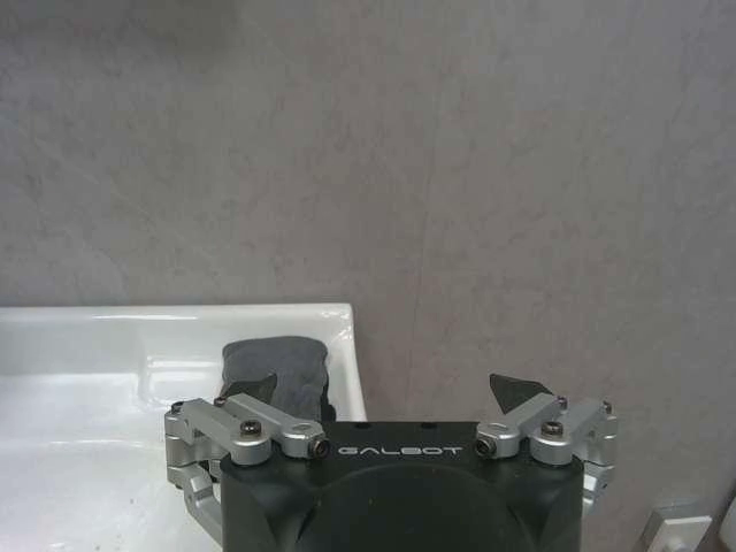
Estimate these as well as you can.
Input: From where this photo was taken, how far away is the towel seen at (282, 362)?
Output: 42.2 centimeters.
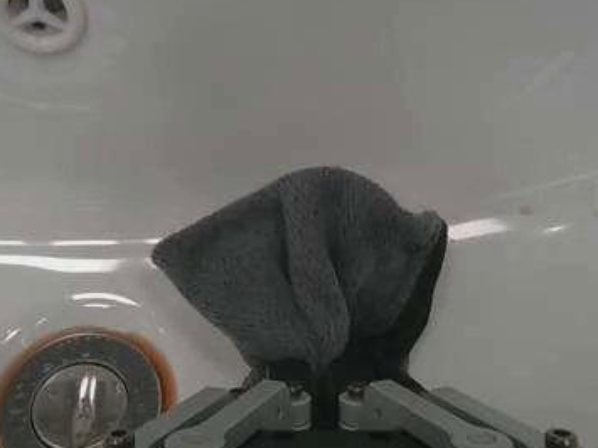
Input: From where this photo was taken, how far away is the surface at (56, 27)?
Output: 19.3 centimeters.
